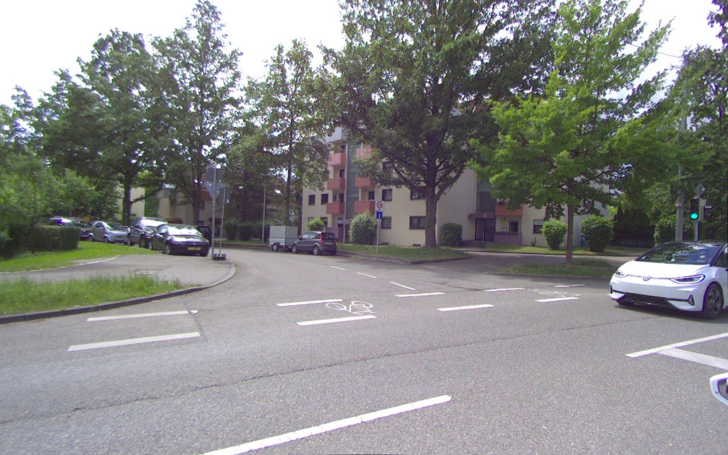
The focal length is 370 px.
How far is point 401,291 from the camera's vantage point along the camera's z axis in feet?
31.4

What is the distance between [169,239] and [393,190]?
23679mm

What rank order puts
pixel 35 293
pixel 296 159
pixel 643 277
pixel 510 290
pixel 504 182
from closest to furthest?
pixel 35 293 → pixel 643 277 → pixel 510 290 → pixel 504 182 → pixel 296 159

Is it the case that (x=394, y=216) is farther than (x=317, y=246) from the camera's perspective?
Yes

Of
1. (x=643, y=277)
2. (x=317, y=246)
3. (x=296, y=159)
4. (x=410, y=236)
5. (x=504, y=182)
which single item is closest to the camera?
(x=643, y=277)

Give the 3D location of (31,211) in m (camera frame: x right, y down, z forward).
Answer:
(-16.58, -0.92, 18.47)

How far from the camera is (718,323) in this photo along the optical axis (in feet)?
22.0

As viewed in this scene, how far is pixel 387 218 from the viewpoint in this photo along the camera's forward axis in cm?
3810

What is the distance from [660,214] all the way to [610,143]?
21296mm

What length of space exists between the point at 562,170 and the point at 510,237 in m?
21.8

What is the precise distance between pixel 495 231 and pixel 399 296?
1131 inches

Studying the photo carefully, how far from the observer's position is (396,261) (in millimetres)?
17934

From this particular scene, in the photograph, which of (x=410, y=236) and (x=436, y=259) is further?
(x=410, y=236)

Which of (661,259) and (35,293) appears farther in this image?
(661,259)

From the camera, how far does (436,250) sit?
23.2 m

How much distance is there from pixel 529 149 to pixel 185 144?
3426 cm

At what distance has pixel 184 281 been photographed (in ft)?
30.3

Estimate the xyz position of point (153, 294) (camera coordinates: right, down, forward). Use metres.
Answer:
(-4.60, 1.33, 8.05)

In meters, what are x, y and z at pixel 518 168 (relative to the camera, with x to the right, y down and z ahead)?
(6.14, -2.40, 15.16)

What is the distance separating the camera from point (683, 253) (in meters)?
9.79

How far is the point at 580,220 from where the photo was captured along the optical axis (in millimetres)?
28755

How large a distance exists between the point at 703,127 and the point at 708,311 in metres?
17.5

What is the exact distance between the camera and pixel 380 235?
125 feet
